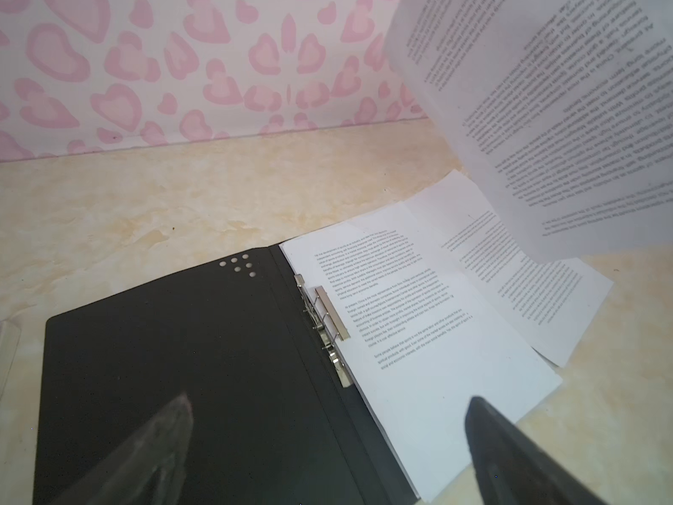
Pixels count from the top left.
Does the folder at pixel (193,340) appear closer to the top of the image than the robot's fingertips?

Yep.

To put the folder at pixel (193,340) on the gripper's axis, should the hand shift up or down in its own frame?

It's down in the gripper's frame.

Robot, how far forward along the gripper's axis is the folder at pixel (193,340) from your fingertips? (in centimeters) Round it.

Looks like 17 centimeters.

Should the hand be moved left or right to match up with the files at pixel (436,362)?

Right!

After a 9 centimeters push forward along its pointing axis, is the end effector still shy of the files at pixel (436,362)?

yep

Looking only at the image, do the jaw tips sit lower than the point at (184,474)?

Nope.

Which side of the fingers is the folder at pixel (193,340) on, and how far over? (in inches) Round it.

Best guess: 6 inches to the left.

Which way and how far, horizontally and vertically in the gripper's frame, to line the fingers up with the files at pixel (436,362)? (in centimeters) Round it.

Go 13 centimeters to the right and 16 centimeters down.

